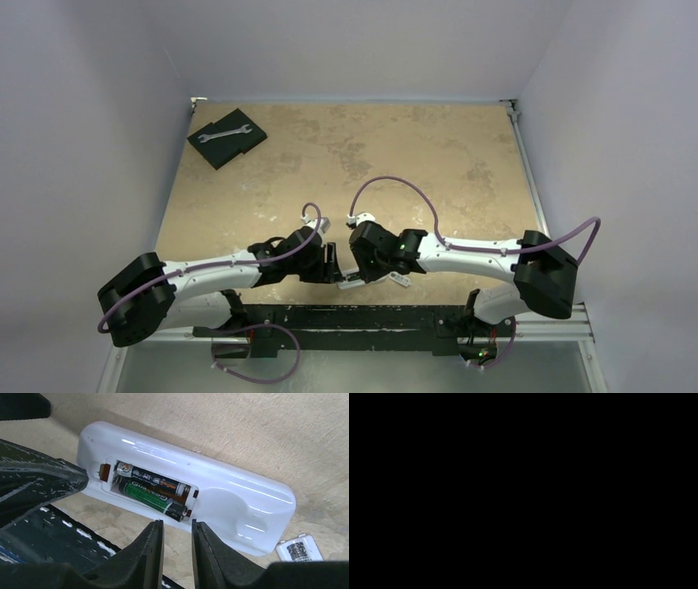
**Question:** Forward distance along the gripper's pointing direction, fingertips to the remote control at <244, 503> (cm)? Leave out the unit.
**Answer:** 1.2

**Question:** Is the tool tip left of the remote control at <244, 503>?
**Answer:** Yes

